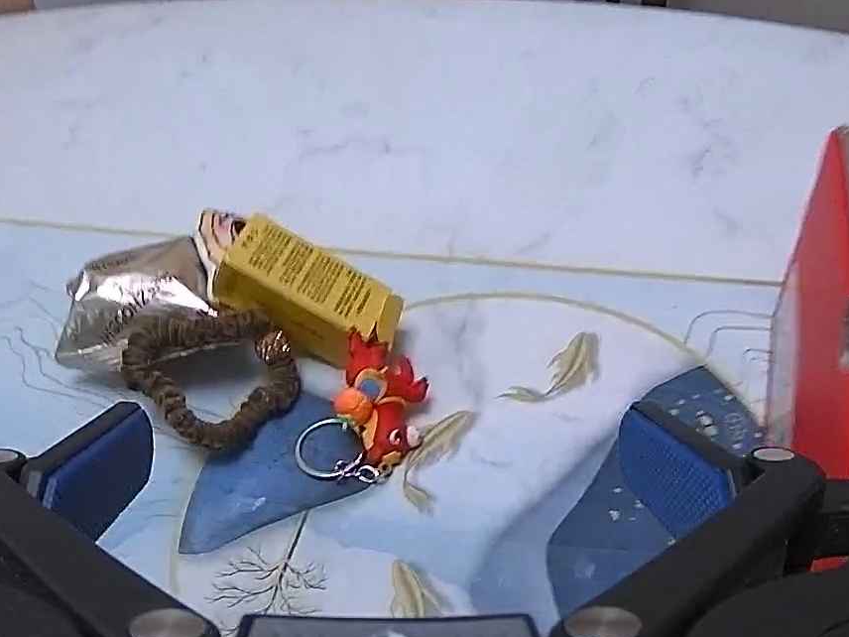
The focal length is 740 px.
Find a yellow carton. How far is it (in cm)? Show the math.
Location: (270, 271)
Edge pixels: (227, 250), (384, 342)
Size in the image = √((384 − 227)² + (342 − 250)²) = 182 px
Actual size ≈ 7.6 cm
Distance from the camera = focal length × actual size / size in the image = 740 × 7.6 / 182 = 30.9 cm
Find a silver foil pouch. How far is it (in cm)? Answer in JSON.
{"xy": [132, 284], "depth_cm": 31.8}
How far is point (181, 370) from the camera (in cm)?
33.6
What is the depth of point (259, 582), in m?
0.255
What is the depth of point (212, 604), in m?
0.249
